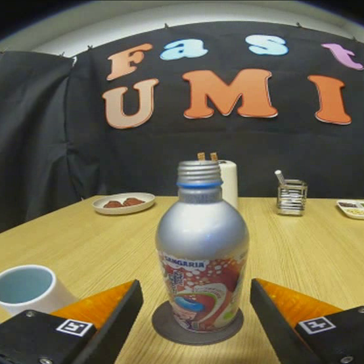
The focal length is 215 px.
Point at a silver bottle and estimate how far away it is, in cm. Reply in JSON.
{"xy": [201, 248], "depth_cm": 14.2}
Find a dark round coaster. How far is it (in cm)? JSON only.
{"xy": [167, 325], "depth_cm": 20.6}
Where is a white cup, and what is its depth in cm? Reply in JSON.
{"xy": [26, 289], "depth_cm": 17.6}
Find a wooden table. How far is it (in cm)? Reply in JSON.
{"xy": [355, 261], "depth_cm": 30.1}
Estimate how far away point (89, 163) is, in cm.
90.2
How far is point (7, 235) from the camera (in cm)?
43.1
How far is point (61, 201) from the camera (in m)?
0.94
